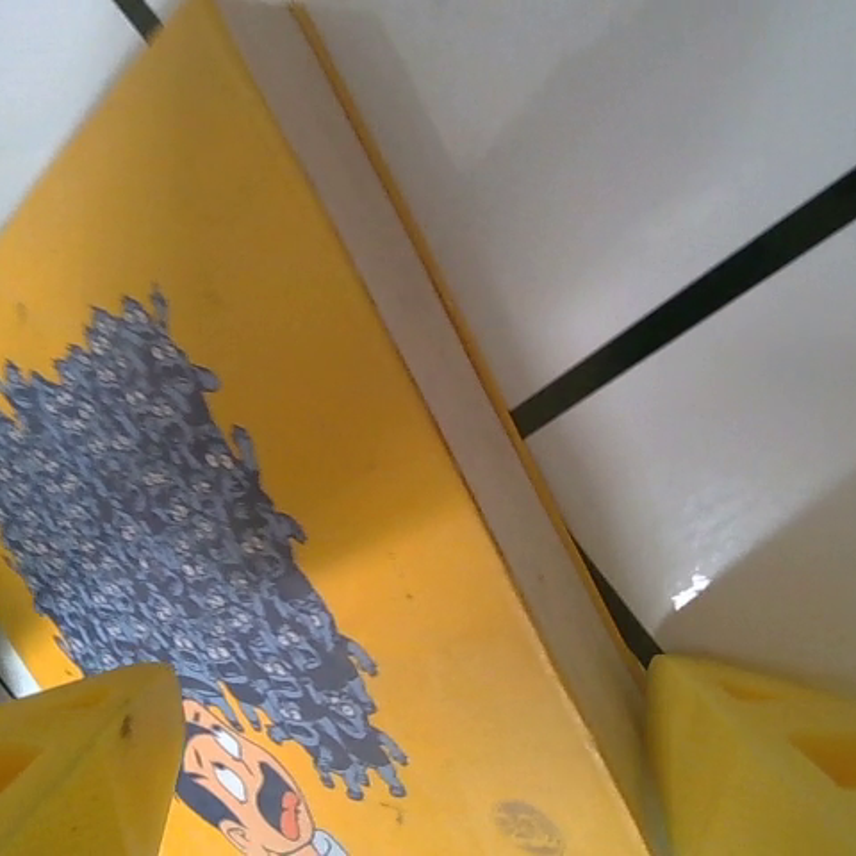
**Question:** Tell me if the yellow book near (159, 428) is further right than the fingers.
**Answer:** no

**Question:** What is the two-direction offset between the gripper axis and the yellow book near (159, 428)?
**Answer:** left: 36 mm / up: 28 mm

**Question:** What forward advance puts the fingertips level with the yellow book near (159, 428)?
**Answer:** roughly 24 mm

